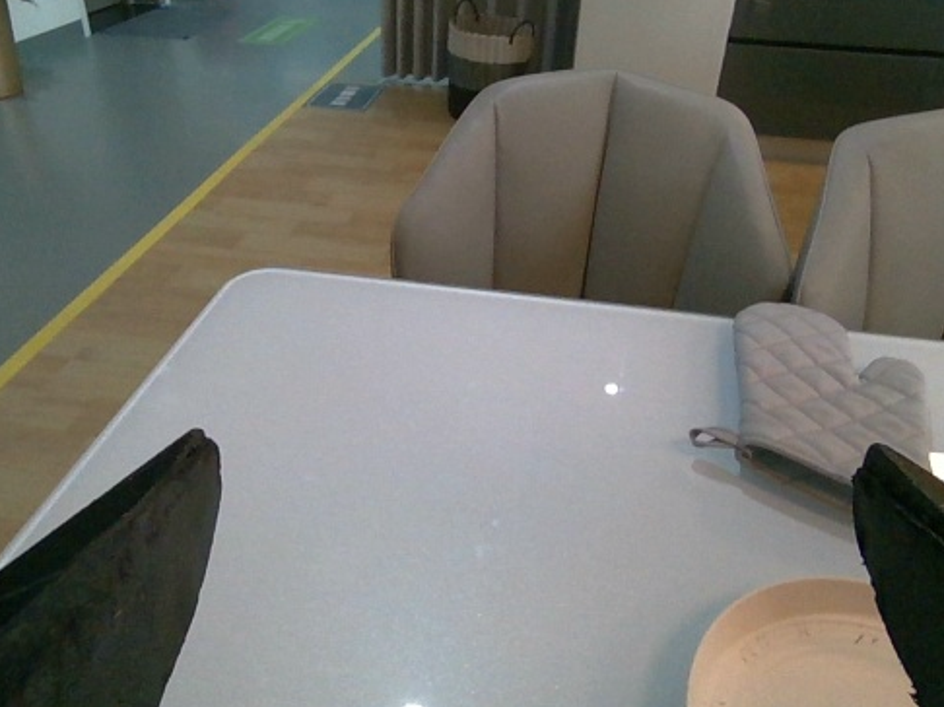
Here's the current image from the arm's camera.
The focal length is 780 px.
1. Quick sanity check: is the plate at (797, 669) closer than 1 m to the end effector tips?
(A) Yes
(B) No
A
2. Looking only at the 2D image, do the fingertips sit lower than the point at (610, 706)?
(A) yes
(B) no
B
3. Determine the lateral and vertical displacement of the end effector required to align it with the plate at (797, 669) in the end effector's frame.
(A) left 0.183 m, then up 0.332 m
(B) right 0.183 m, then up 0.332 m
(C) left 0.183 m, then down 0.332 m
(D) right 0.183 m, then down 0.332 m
D
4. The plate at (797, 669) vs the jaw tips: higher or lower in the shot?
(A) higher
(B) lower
B
